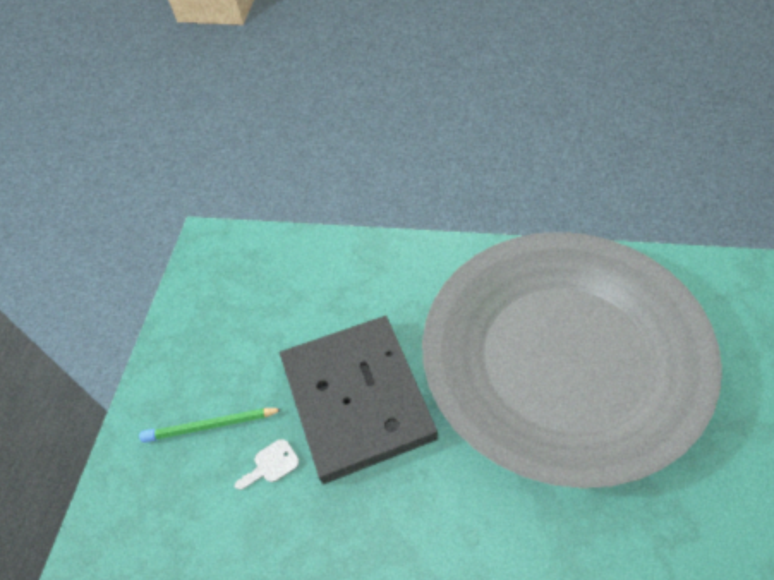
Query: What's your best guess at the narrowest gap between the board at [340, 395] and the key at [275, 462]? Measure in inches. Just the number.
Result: 0.4
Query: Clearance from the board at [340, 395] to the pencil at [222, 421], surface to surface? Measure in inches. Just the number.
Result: 0.4
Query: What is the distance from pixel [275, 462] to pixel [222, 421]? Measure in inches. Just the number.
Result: 2.1
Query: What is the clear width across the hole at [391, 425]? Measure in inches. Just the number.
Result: 0.5
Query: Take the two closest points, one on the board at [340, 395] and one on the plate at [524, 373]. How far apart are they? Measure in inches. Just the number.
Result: 0.3
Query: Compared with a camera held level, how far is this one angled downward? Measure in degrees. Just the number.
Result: 53
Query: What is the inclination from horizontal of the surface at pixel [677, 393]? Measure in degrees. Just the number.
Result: 20
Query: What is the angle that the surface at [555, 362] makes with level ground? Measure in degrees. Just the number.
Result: 0
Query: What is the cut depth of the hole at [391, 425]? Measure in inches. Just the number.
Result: 0.2
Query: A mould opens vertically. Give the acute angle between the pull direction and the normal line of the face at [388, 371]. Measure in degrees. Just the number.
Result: 0
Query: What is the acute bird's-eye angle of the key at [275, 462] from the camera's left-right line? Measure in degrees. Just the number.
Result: 33
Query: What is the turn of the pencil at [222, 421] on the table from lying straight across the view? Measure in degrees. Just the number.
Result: 9
